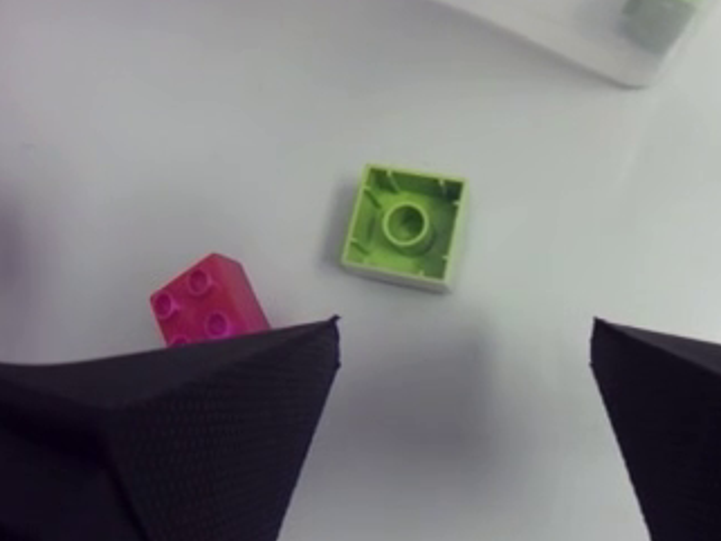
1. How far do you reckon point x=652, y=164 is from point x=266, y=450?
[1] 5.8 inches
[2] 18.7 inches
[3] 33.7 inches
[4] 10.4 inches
1
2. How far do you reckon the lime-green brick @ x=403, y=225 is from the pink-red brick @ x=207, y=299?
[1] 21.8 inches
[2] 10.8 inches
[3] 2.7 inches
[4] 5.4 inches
3
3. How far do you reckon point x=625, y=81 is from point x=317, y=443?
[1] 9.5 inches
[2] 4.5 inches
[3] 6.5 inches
3
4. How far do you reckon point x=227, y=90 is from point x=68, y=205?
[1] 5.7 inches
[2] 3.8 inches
2
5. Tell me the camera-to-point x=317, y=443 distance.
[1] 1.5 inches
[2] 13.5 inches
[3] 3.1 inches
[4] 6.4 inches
4
